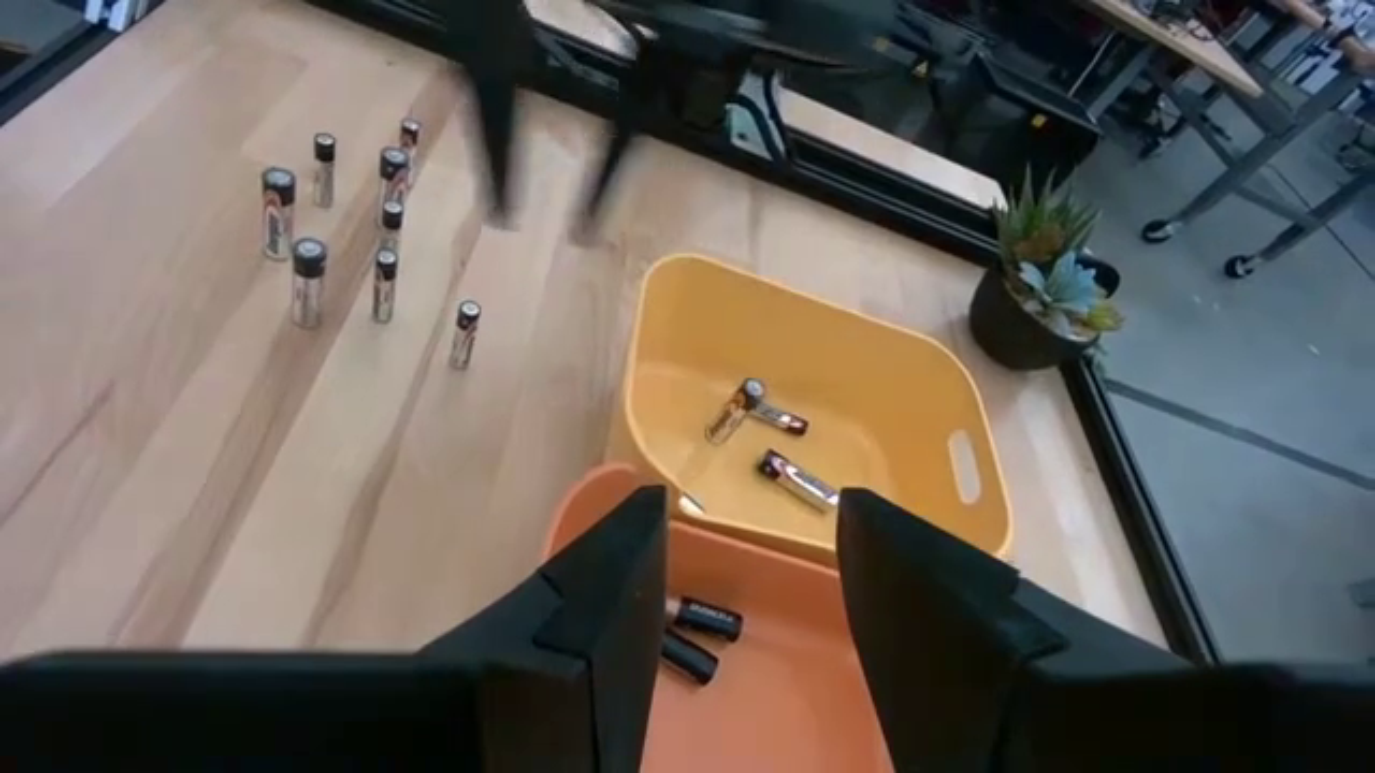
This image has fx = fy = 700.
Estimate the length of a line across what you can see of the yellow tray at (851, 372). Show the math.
True size ≈ 20.9 cm
Edge pixels: (628, 368), (1001, 486)
Apparent size = √((1001 − 628)² + (486 − 368)²) = 391 px
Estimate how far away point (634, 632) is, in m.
0.074
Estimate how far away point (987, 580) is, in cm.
7.3
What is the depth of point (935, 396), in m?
0.403
